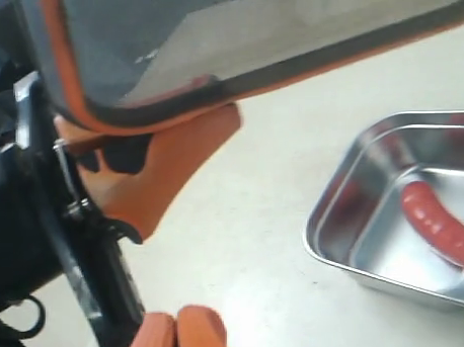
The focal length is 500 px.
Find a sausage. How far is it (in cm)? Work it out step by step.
Pixel: (442, 230)
Opposite edges: (422, 237), (449, 212)
Size in the image = sqrt((449 - 422)**2 + (237 - 212)**2) = 37 px
Physical size ~ 2.7 cm
Distance = focal length * physical size / size in the image = 500 * 2.7 / 37 = 36.5 cm
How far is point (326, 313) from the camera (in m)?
0.434
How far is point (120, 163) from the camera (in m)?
0.200
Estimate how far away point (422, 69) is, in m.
0.521
